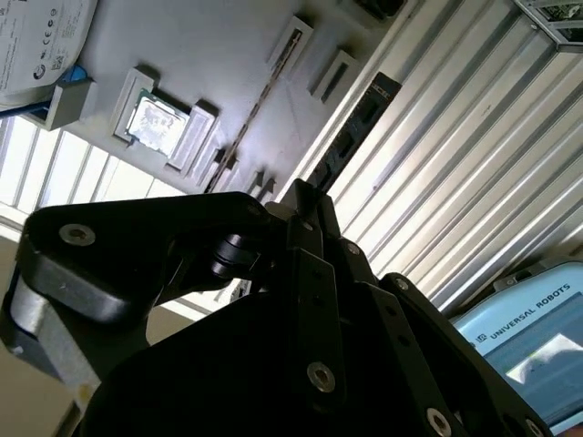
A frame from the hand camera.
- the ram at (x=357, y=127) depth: 15cm
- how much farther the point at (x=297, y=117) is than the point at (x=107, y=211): 19cm
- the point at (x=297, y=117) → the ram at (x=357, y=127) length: 13cm
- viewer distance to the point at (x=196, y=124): 26cm
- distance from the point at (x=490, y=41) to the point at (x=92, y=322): 29cm
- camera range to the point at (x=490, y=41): 25cm
